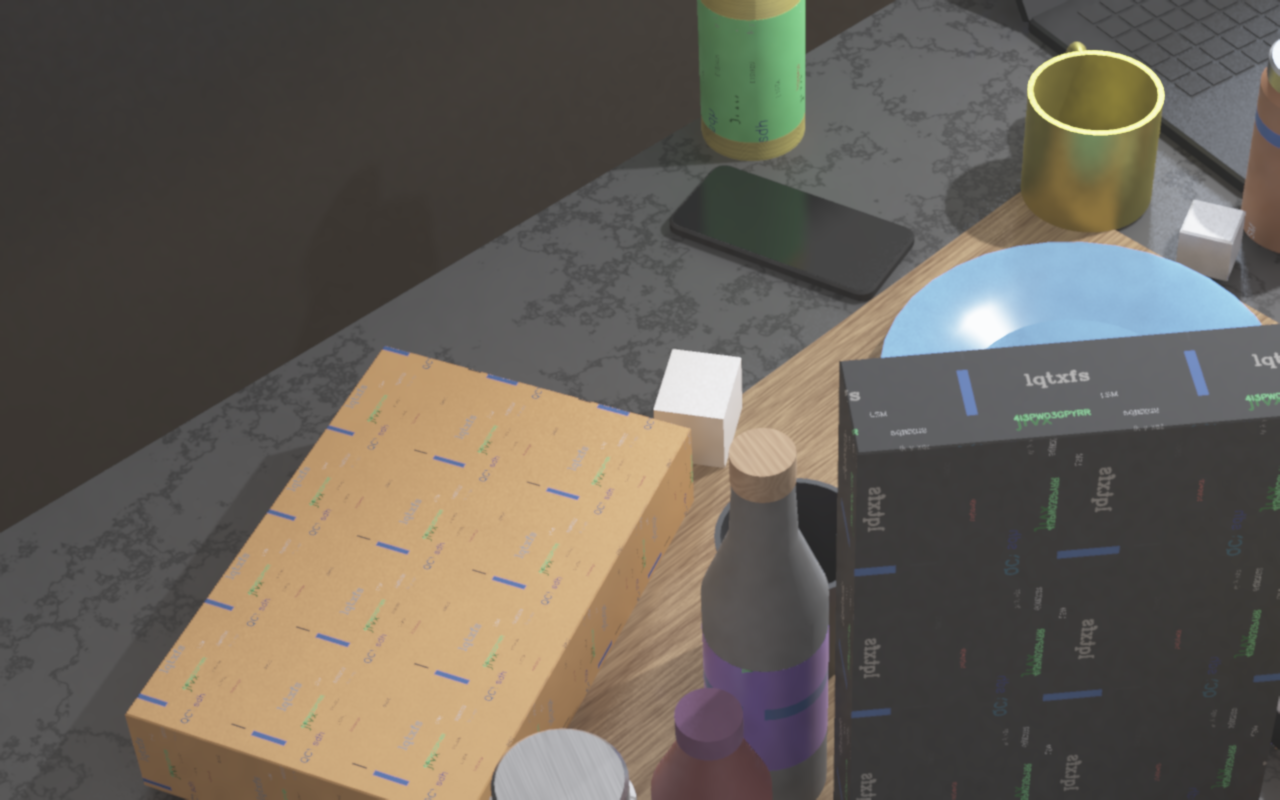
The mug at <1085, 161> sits 1.59 m from the camera.
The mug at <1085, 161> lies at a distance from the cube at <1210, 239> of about 0.09 m.
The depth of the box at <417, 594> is 1.37 m.
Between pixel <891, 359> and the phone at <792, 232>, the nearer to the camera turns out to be pixel <891, 359>.
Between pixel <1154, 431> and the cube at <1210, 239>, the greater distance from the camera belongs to the cube at <1210, 239>.
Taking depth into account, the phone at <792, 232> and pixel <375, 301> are 0.35 m apart.
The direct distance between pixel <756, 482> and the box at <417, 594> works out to 0.26 m.
